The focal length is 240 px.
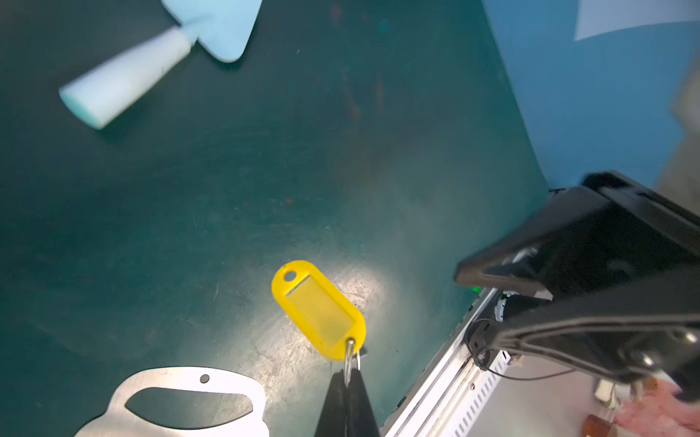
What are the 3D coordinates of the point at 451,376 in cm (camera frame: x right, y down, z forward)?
(16.6, 18.7, 37.3)

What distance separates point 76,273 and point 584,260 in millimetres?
346

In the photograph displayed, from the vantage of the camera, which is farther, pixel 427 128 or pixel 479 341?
pixel 479 341

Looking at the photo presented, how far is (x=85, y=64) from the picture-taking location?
19.0cm

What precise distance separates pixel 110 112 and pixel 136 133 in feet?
0.099

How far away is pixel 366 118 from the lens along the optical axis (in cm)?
30.3

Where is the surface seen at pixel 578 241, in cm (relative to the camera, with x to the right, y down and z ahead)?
(13.1, -0.2, 13.7)

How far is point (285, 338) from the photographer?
259 mm

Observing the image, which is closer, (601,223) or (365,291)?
(601,223)

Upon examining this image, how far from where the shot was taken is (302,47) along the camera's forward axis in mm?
266

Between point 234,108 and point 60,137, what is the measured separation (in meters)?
0.128

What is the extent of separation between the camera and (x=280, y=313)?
0.257 meters

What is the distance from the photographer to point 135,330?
0.204 metres

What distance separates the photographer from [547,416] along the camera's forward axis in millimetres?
494

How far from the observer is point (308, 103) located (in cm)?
26.9

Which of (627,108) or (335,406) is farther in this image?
(627,108)

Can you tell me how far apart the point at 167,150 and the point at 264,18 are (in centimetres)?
16.0

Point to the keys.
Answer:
[318, 310]
